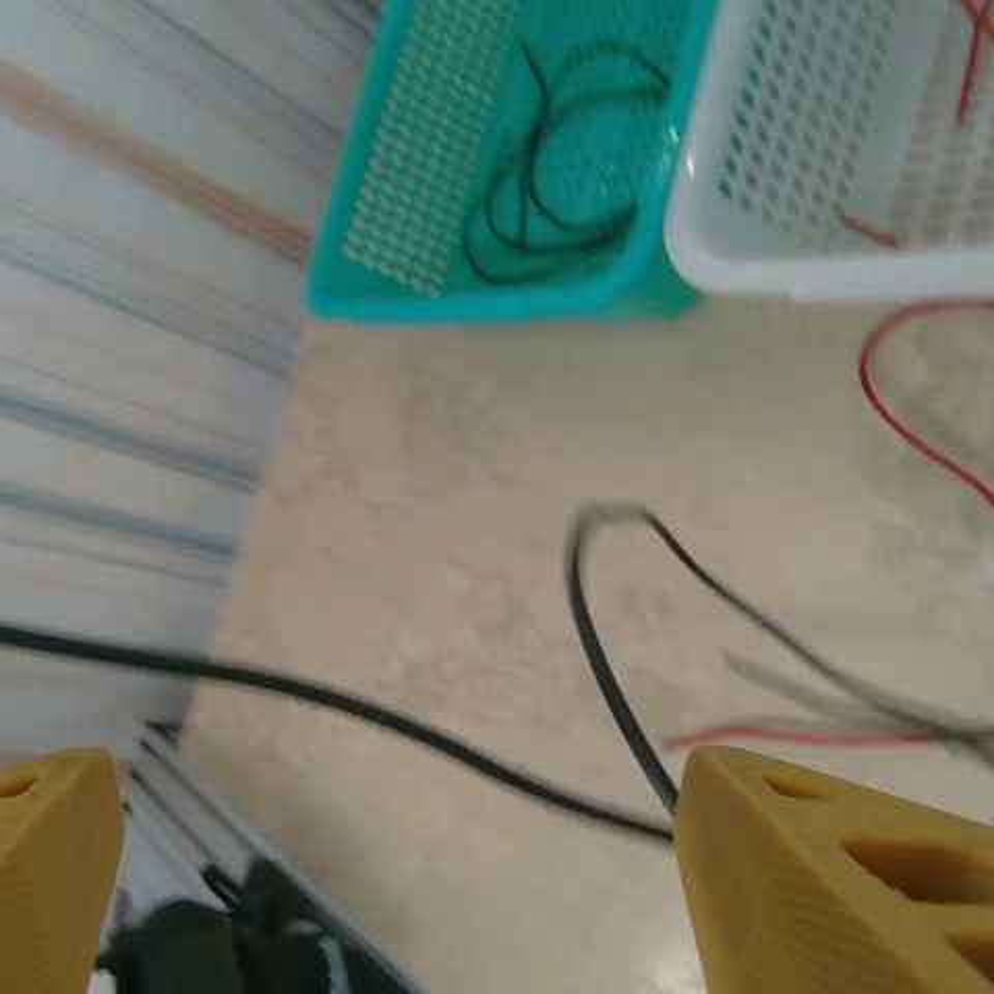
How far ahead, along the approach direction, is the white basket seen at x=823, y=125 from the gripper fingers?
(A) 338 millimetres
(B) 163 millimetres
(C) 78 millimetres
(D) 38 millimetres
A

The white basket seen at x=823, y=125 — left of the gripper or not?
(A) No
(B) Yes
A

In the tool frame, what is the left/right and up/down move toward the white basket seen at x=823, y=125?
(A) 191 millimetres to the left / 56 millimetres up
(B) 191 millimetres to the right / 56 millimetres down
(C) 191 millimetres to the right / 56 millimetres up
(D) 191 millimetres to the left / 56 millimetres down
C

